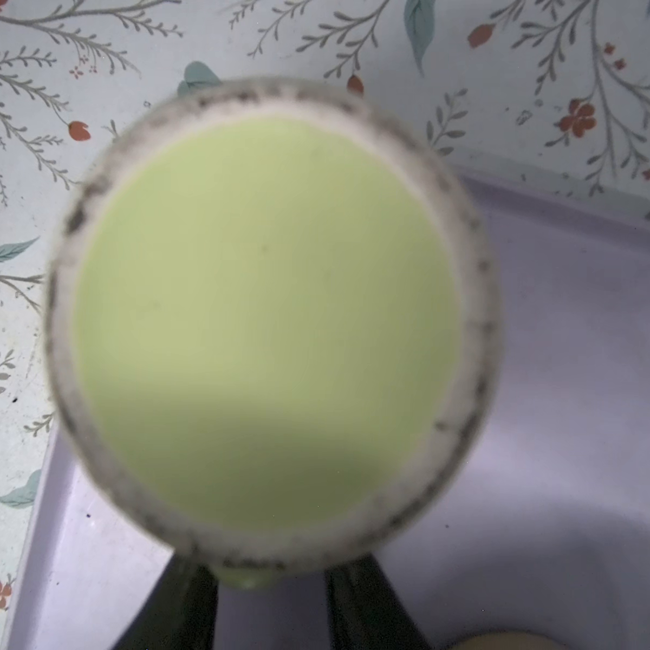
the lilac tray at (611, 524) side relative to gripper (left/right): right
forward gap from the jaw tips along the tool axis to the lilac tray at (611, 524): 0.030 metres
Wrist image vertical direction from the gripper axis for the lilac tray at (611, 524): down
